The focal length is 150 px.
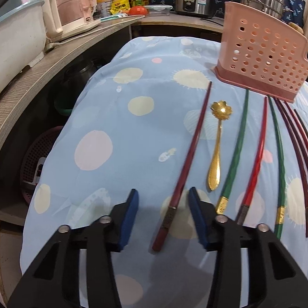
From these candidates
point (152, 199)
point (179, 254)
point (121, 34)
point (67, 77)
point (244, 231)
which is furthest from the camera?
point (121, 34)

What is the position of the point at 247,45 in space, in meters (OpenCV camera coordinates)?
(0.137, -0.164, 0.136)

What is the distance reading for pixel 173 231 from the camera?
0.108 meters

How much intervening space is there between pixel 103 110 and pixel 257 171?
0.201 metres

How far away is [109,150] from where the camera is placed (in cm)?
14.9

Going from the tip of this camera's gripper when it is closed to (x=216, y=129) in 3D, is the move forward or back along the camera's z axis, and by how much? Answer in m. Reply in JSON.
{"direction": "forward", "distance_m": 0.028}

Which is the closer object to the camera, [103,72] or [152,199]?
[152,199]

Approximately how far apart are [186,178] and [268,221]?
3.91 inches

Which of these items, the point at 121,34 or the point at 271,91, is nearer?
the point at 271,91

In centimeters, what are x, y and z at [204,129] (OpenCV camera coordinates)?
(5.8, -2.8, 15.8)

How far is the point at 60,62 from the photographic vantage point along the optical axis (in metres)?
0.183

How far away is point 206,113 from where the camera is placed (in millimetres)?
170

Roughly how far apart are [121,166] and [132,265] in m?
0.093

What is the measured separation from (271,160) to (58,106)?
2.072ft

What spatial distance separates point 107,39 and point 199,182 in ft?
2.093

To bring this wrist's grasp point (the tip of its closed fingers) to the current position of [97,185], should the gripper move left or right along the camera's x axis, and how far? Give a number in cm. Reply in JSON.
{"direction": "left", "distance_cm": 6.2}

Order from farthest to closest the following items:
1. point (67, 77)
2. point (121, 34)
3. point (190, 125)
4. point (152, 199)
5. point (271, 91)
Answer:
point (121, 34) → point (67, 77) → point (271, 91) → point (190, 125) → point (152, 199)

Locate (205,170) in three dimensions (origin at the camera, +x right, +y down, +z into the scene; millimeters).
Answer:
(50, 15, 134)

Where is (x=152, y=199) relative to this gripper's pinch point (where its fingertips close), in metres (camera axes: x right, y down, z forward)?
(-0.009, 0.005, -0.008)

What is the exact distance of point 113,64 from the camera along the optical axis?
9.68 inches

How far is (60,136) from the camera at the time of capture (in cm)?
17.2

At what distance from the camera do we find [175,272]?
89mm

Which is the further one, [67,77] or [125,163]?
[67,77]

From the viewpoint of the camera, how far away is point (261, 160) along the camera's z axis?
0.133 m

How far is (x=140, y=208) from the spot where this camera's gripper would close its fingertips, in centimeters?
2.5

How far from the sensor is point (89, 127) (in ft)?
0.548

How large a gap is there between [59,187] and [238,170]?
0.189 meters
